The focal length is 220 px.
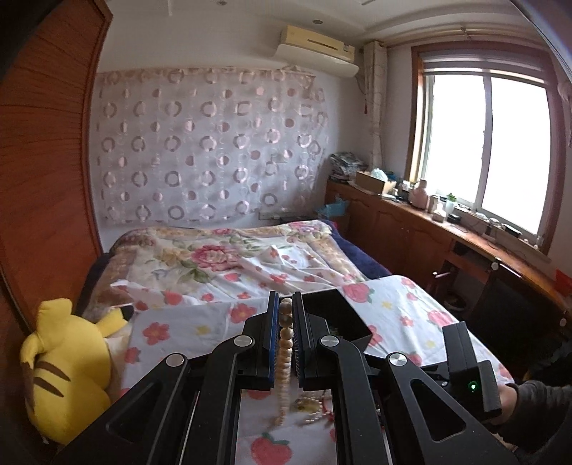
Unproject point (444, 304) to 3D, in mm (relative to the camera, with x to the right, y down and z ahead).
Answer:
(1032, 393, 1114)

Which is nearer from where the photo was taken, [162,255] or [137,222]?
[162,255]

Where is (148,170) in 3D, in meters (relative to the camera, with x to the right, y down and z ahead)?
(-1.194, -0.636, 1.571)

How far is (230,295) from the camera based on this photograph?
81.8 centimetres

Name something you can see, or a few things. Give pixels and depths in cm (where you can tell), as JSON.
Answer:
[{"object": "bed", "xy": [232, 258], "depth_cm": 108.5}, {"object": "long pearl necklace", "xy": [285, 343]}, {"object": "wooden counter", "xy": [464, 235], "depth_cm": 105.1}, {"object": "yellow plush toy", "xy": [64, 361]}]

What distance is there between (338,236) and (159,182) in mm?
1555

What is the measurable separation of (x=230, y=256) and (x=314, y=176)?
1.448 m

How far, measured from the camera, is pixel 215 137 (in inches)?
66.62

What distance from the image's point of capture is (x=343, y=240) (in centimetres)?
136.7

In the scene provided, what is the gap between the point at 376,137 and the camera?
189.3 cm

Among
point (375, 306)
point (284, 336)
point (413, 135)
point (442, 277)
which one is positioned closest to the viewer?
point (284, 336)

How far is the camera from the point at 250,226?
219.5cm

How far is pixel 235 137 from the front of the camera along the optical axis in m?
1.762

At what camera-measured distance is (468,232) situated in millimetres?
1146

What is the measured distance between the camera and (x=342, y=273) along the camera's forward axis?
3.398ft

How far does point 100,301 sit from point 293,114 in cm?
206.0

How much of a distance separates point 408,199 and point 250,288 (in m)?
1.576

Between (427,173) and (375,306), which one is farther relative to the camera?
(427,173)
